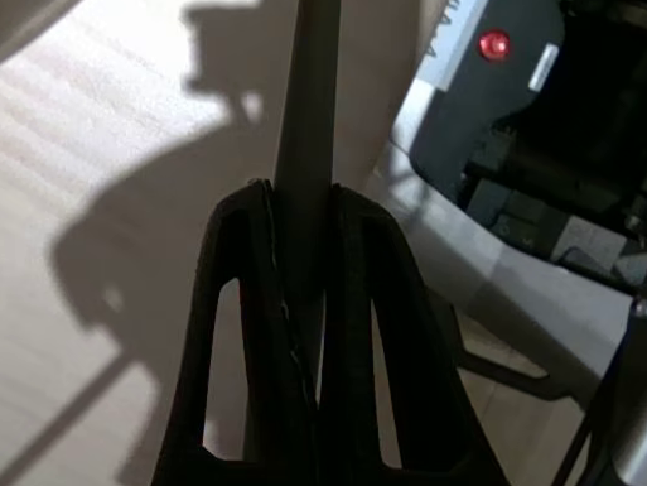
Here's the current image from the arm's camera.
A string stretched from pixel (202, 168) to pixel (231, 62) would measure 33 mm.
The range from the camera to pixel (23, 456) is 271 mm.
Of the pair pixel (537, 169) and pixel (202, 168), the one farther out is pixel (537, 169).
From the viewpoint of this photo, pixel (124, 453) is 274 mm away.
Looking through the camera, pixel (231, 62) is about 244 mm away.
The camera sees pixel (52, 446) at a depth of 271 mm.
